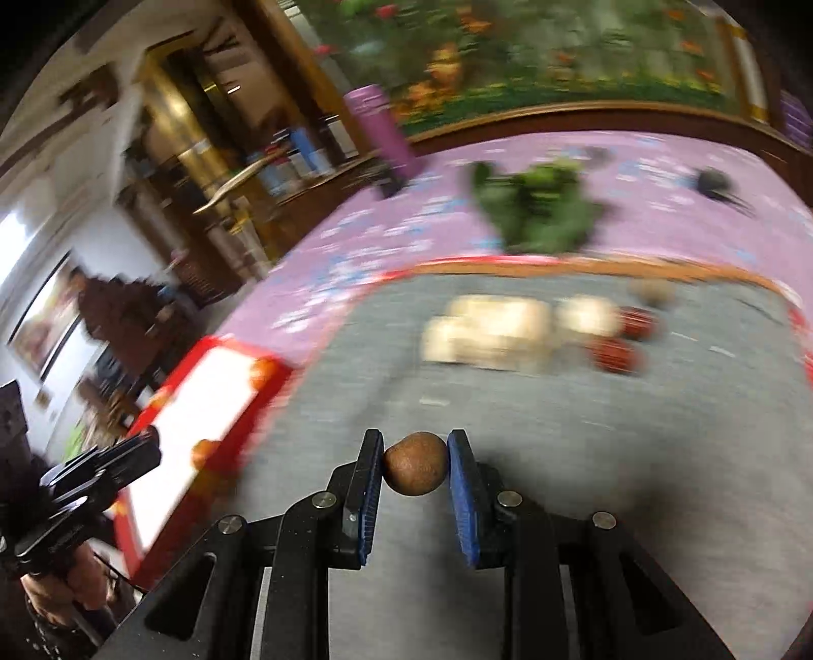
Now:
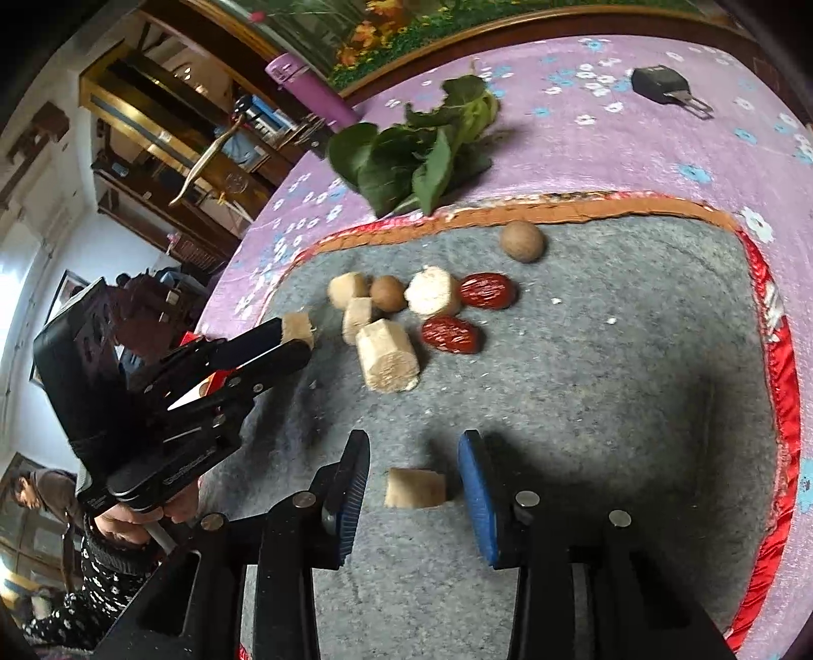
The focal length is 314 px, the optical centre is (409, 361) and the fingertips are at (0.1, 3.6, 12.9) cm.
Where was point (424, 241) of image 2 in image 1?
[551, 279]
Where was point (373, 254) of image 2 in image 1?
[490, 283]
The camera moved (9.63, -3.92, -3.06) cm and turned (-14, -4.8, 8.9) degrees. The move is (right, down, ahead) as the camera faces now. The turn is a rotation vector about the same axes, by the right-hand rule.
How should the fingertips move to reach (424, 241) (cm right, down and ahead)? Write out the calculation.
Match in image 1: (551, 279)
Lens distortion: too large to triangulate
Depth ≈ 19.9 cm
Right of the camera ≈ 1.0 cm
Down from the camera ≈ -8.1 cm
From the fingertips = (right, down, depth) − fingertips = (1.0, -8.1, 19.9) − (0.1, 3.6, 12.9) = (0.9, -11.7, 7.0) cm
Between the fingers? no
